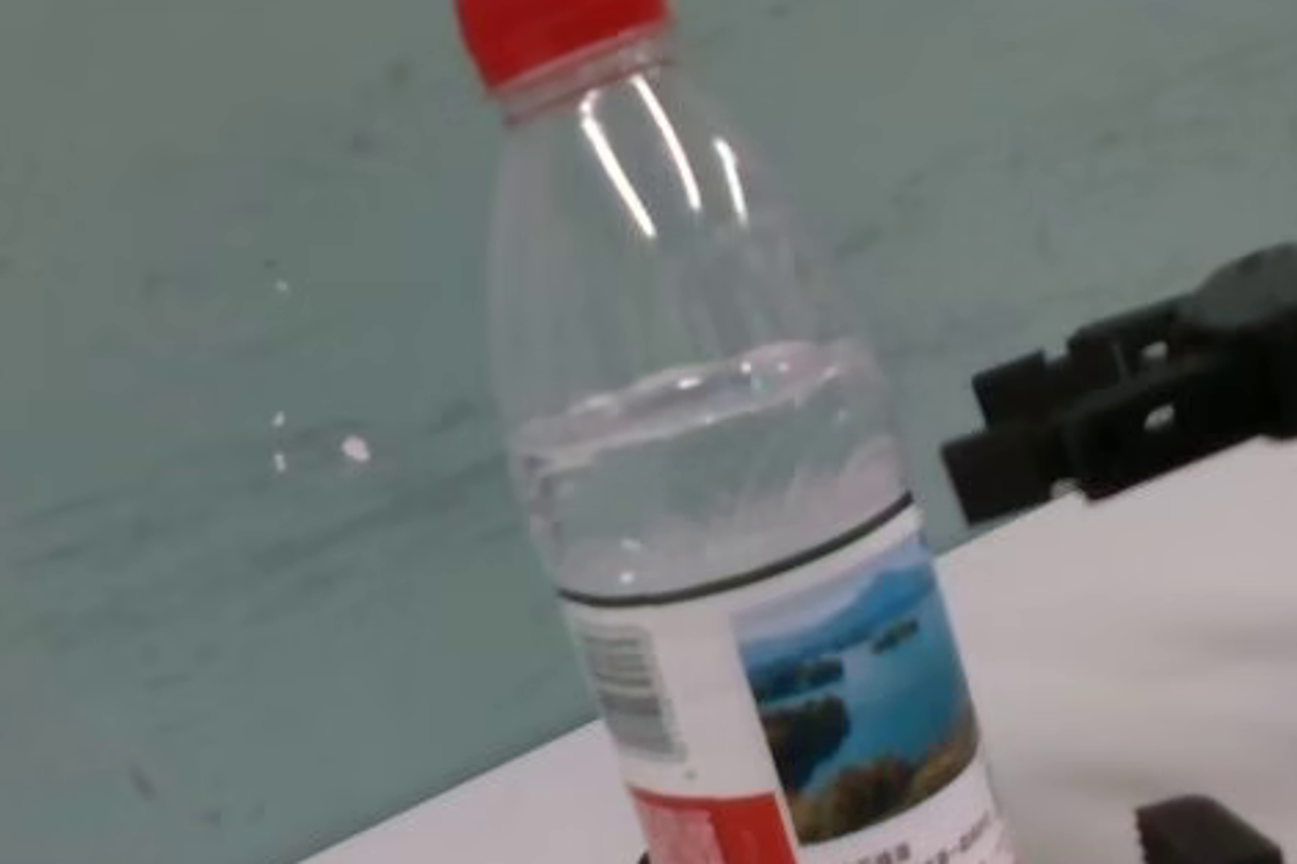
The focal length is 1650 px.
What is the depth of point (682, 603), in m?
0.262
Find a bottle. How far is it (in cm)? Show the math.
Location: (691, 382)
Opposite edges: (548, 566), (899, 471)
Apparent span = √((899 - 548)² + (566 - 471)²) = 364 px
Physical span ≈ 5.9 cm
Distance = focal length · physical span / apparent span = 1650 · 5.9 / 364 = 26.7 cm
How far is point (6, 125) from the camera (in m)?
0.496
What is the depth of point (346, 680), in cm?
56.2
